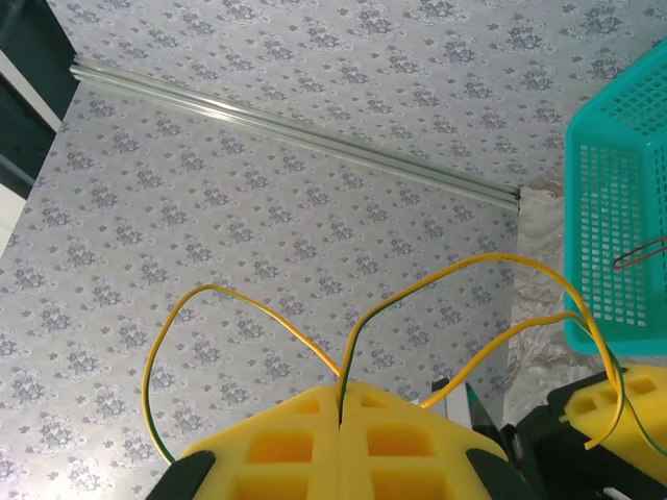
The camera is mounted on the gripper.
The camera sees the spot at pixel (508, 157) at a depth of 80.8 centimetres.
The spot at pixel (81, 148) sits 76.7 centimetres from the camera.
The estimated distance from the spot at pixel (508, 157) to the spot at pixel (377, 278) is 35.5 centimetres.
In the real scene, the spot at pixel (313, 318) and the spot at pixel (200, 253) are separated by 24.6 centimetres, point to point.
The z-distance from the camera to the spot at pixel (179, 280) is 74.8 centimetres.
The depth of the spot at pixel (313, 318) is 78.1 centimetres.
The camera sees the spot at pixel (1, 378) at a depth of 65.6 centimetres.
